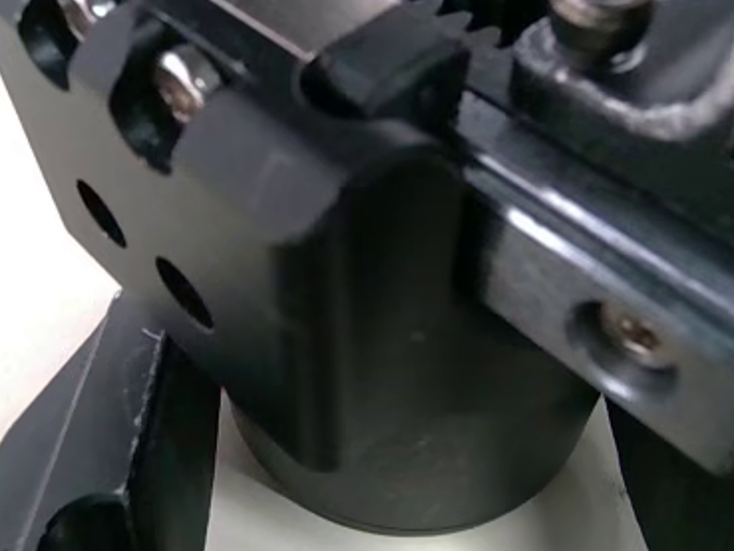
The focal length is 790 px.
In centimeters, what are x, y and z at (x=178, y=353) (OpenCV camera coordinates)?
(-1.7, 0.7, 7.1)

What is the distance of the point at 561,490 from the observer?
9.7cm

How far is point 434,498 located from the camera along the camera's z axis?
86 mm

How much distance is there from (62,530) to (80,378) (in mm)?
13

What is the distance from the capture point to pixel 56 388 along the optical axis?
0.067 metres

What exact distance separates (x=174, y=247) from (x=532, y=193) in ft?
0.080

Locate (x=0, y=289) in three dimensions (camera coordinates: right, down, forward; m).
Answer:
(-0.050, 0.002, 0.107)

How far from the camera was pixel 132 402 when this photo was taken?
65 mm

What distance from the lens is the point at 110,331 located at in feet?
0.235

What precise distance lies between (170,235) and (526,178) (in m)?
0.025

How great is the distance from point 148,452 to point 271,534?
0.035 meters

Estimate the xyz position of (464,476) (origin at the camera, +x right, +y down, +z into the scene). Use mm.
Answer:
(10, 21, 83)

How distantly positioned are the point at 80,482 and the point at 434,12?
0.143 feet

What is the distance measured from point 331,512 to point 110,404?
0.112 feet

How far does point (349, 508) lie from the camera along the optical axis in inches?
3.40

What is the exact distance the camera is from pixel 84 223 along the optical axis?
6.1 centimetres

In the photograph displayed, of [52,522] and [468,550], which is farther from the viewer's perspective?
[468,550]

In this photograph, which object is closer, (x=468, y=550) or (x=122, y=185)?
(x=122, y=185)

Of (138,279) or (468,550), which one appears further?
(468,550)

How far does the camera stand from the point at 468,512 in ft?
0.286

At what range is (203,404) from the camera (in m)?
0.079
